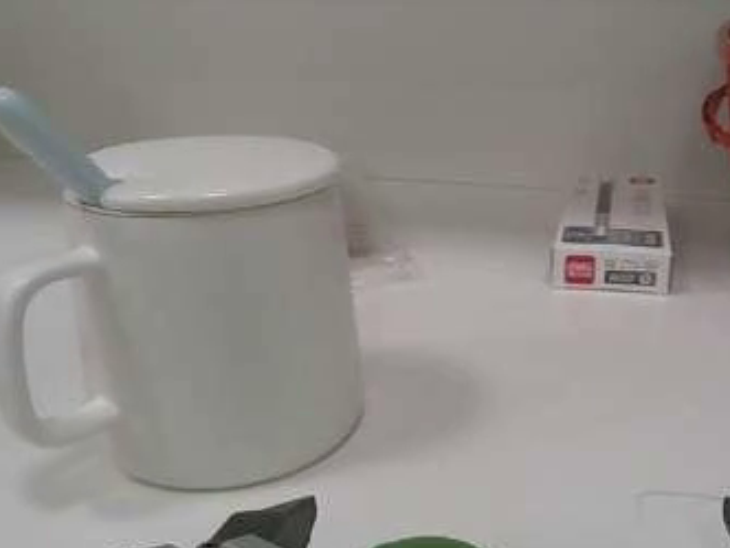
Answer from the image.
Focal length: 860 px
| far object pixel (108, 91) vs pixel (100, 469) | Pixel (108, 91) |
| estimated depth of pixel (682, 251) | 463 mm |
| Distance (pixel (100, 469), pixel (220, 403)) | 57 mm |
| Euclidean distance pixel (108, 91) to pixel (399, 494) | 513 mm |
